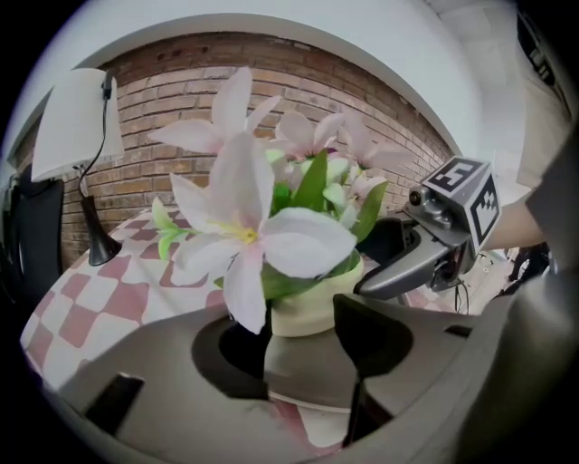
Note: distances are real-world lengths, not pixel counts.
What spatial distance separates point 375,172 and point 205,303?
789 millimetres

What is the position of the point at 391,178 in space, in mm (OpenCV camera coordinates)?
(536, -286, 641)

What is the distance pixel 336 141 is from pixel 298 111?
7.37 inches

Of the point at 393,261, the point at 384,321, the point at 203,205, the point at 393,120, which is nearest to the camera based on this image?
the point at 384,321

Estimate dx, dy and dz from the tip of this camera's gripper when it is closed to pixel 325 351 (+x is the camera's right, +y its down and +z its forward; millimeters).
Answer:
(23, 72, 1)

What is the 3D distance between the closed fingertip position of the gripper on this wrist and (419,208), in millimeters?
166

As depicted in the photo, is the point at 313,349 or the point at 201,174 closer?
the point at 313,349

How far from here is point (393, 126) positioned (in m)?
0.509

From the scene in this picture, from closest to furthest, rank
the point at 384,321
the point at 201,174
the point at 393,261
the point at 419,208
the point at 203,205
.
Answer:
the point at 384,321 < the point at 203,205 < the point at 393,261 < the point at 419,208 < the point at 201,174

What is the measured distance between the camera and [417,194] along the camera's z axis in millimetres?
130

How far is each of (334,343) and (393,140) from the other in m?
0.863

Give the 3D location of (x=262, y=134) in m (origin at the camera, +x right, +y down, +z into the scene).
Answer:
(-0.111, -0.328, 0.410)

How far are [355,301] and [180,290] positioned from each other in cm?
22.0

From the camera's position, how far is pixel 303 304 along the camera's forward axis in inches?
3.75

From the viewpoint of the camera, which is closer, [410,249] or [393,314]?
[393,314]

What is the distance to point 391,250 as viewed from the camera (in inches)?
6.62

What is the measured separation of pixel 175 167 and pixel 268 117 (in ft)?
1.210

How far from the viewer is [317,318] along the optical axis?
9.6 cm

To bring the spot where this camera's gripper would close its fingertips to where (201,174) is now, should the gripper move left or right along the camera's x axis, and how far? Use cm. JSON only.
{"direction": "left", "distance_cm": 33.6}

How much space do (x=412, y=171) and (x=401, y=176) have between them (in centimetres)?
12.7

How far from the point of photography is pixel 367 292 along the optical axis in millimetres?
90

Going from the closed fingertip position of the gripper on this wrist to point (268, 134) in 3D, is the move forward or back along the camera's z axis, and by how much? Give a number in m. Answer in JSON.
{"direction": "forward", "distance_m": 0.305}

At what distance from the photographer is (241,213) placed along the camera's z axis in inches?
2.78

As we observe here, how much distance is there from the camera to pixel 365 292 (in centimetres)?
9.1

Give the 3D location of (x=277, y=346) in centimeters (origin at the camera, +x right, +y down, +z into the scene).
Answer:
(-1.7, 11.6, 11.0)

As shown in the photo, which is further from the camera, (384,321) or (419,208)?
(419,208)

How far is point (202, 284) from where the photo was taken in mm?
173
